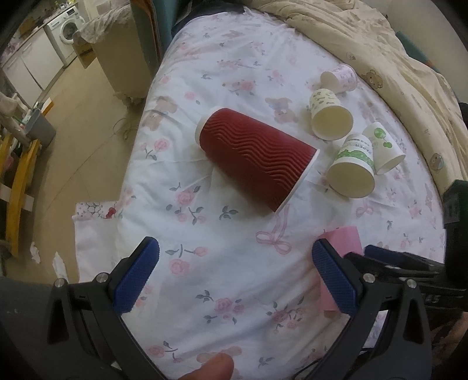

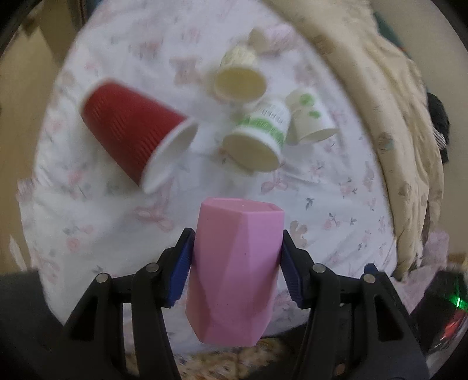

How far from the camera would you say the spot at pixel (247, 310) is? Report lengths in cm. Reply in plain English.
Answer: The picture puts the spot at pixel (247, 310) at a depth of 9.2 centimeters.
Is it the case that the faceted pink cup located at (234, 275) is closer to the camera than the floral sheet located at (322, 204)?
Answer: Yes
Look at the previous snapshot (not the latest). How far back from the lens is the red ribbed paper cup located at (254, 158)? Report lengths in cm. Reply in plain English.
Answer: The camera sees the red ribbed paper cup located at (254, 158) at a depth of 16.7 centimeters.
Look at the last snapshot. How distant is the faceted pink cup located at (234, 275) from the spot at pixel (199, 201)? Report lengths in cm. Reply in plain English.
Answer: Measured in 3D, the distance from the spot at pixel (199, 201) to the faceted pink cup located at (234, 275) is 13.1 centimeters.
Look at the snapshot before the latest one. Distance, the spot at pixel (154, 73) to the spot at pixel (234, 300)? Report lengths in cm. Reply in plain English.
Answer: From the spot at pixel (154, 73) to the spot at pixel (234, 300) it is 54.8 centimeters.
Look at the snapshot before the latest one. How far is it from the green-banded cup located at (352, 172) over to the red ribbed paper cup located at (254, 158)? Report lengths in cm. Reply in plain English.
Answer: From the green-banded cup located at (352, 172) to the red ribbed paper cup located at (254, 158) it is 13.7 centimeters.
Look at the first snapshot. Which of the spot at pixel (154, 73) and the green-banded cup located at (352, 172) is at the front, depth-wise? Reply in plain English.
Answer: Between the spot at pixel (154, 73) and the green-banded cup located at (352, 172), the lens is nearest to the green-banded cup located at (352, 172).
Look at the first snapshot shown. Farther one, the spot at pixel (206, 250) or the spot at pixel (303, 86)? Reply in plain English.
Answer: Looking at the spot at pixel (206, 250) and the spot at pixel (303, 86), the one further back is the spot at pixel (303, 86).
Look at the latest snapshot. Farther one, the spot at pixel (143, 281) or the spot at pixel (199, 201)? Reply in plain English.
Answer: Between the spot at pixel (143, 281) and the spot at pixel (199, 201), the more distant from the lens is the spot at pixel (199, 201).
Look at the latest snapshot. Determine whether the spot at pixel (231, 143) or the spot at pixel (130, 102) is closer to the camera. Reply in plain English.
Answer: Between the spot at pixel (231, 143) and the spot at pixel (130, 102), the lens is nearest to the spot at pixel (130, 102).
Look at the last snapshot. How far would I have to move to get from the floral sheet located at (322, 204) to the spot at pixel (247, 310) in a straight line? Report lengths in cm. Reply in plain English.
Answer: The estimated distance from the spot at pixel (247, 310) to the floral sheet located at (322, 204) is 24.5 centimeters.
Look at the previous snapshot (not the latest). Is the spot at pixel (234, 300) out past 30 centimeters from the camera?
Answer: No
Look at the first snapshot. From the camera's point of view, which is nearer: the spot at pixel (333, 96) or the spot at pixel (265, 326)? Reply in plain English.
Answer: Of the spot at pixel (333, 96) and the spot at pixel (265, 326), the shallower in depth is the spot at pixel (265, 326).
